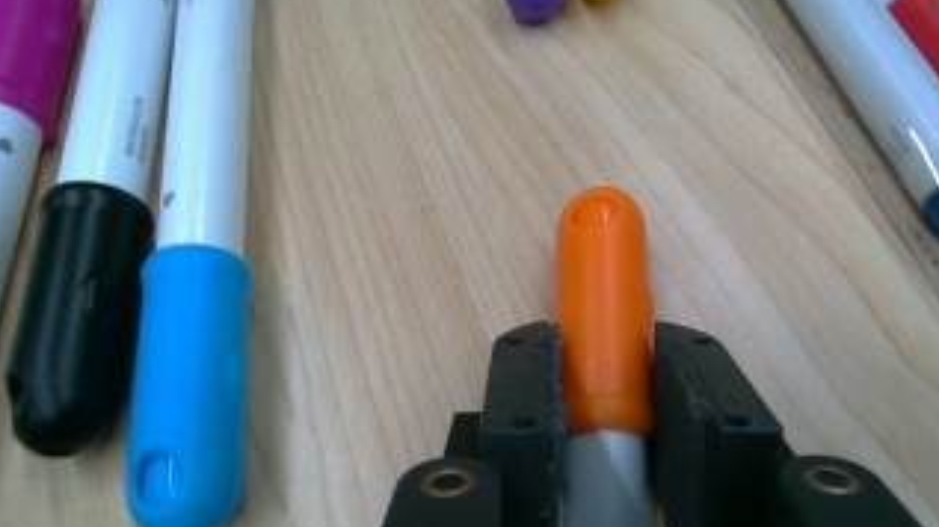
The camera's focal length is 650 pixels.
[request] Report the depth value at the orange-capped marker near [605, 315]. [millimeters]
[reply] Approx. 95 mm.
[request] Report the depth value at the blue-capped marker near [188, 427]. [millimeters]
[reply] Approx. 98 mm.
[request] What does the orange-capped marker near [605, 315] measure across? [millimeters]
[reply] Approx. 15 mm.
